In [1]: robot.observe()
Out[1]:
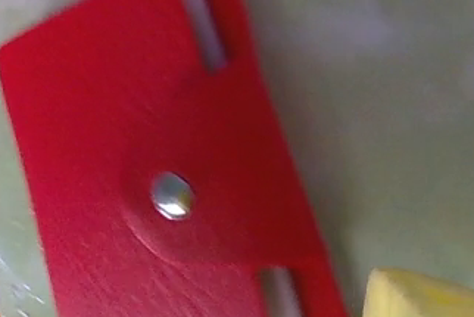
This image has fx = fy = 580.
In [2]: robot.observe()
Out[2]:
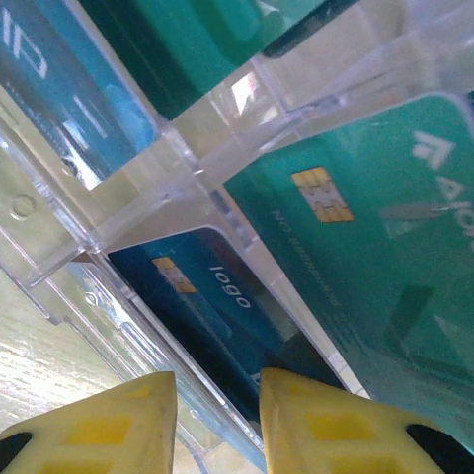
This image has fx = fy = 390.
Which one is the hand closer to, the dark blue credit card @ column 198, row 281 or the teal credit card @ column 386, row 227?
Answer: The dark blue credit card
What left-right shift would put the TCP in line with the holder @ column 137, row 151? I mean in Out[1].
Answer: 10 millimeters left
